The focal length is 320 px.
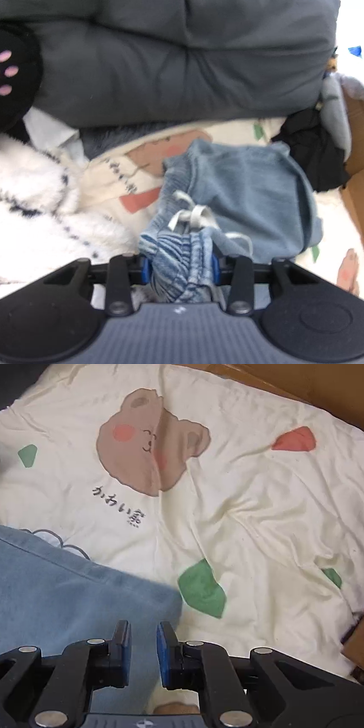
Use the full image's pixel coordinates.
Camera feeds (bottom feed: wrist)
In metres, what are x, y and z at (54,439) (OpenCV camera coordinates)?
(-0.229, -0.197, 0.517)

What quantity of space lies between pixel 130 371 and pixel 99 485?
0.917ft

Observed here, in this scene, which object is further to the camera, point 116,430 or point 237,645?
point 116,430

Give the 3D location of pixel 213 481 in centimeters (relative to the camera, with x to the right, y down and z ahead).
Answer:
(4.6, -9.2, 44.6)

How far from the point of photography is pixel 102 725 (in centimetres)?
5.3

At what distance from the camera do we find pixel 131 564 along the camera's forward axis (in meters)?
0.409

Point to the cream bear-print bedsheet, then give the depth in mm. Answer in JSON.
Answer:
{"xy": [234, 503], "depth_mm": 430}

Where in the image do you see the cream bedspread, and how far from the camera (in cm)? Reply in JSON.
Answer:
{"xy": [255, 503], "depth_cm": 42.7}

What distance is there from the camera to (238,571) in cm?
39.0

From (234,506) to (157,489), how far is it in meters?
0.114

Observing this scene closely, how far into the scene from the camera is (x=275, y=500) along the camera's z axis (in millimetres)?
425

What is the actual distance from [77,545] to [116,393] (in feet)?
1.028

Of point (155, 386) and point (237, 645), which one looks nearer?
point (237, 645)

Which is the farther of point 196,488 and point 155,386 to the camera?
point 155,386

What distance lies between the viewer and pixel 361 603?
13.70 inches

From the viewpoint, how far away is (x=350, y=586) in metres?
0.360

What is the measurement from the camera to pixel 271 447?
46.4cm

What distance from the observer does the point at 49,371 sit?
0.573 metres

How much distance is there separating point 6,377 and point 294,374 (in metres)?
0.596
